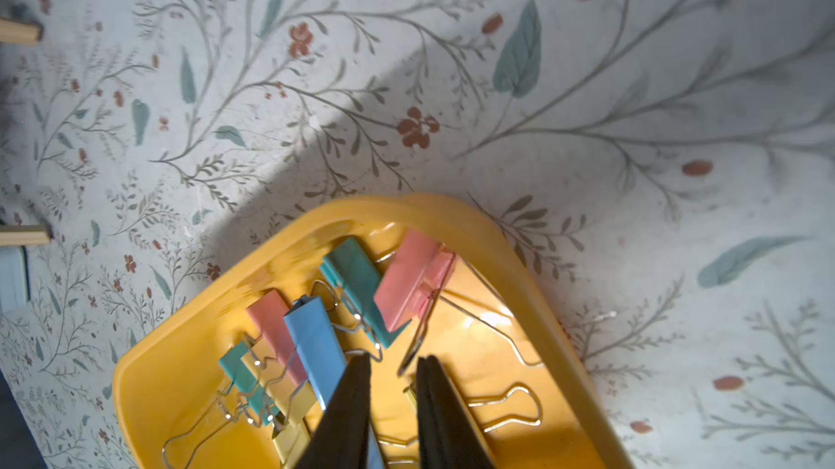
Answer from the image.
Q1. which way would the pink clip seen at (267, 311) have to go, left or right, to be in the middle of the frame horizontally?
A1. Right

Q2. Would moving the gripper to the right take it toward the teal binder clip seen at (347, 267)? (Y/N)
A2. N

